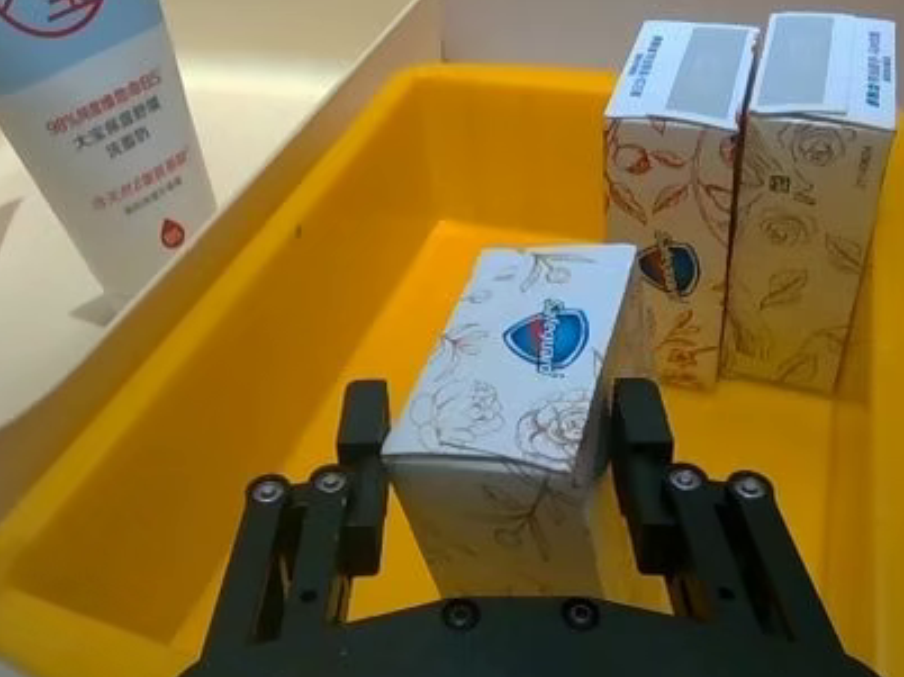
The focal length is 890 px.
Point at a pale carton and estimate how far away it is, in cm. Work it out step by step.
Location: (493, 457)
Edges: (399, 420), (606, 420)
Apparent size = 606 − 399 = 207 px
True size ≈ 3.8 cm
Distance from the camera = focal length × true size / apparent size = 890 × 3.8 / 207 = 16.3 cm
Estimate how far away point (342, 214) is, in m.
0.30
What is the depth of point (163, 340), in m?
0.23
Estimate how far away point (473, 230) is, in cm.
36.6
